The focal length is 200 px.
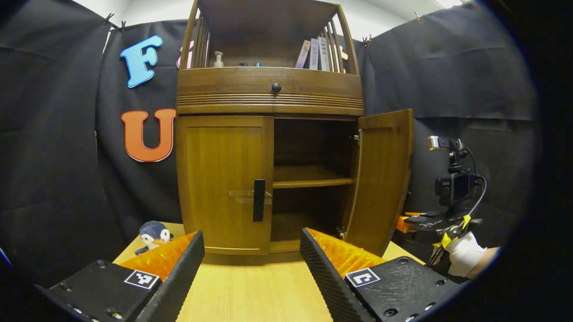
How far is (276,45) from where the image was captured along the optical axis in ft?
2.493

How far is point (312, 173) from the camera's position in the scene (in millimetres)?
652

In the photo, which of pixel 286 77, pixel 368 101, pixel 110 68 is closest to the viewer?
pixel 286 77

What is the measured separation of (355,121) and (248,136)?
1.057 ft

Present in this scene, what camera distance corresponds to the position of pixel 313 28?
65.9cm

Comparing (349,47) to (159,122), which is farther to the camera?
(159,122)

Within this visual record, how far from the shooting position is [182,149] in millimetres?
449

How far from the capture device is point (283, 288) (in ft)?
1.572

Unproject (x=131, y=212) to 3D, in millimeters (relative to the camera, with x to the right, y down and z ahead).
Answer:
(-806, 337, 747)

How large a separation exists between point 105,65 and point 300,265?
1.415 meters

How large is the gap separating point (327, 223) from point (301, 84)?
25.09 inches

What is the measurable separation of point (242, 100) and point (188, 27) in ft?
1.151

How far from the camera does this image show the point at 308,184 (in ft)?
1.820

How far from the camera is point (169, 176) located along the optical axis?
2.646 feet

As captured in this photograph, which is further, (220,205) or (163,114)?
(163,114)

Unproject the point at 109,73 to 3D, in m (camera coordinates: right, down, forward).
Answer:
(-0.889, -0.506, 0.564)

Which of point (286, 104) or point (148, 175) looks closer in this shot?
point (286, 104)

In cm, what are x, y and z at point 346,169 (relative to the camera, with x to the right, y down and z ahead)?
(20.3, 3.5, 63.2)

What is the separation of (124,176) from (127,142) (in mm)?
198

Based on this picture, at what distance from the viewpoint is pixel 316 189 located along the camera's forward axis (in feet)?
3.094

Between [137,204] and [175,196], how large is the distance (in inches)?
9.21

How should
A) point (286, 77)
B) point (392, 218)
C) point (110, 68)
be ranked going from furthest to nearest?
point (110, 68) > point (286, 77) > point (392, 218)

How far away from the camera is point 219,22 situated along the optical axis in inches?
22.36
